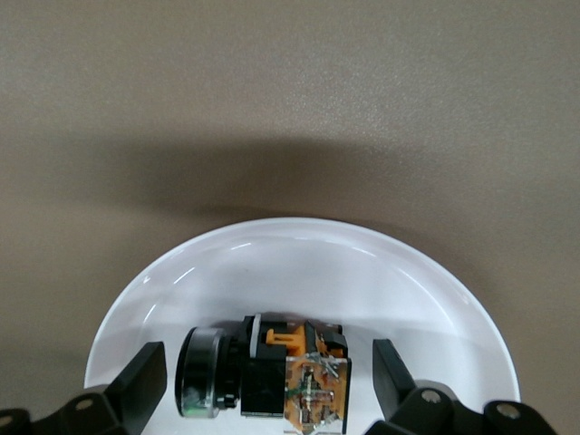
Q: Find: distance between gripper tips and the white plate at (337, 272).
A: From the fingertips, the distance to the white plate at (337, 272) comes to 2.0 in.
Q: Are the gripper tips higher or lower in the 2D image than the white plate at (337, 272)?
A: The gripper tips are lower in the 2D image.
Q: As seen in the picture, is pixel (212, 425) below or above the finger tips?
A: In the picture, pixel (212, 425) is below the finger tips.
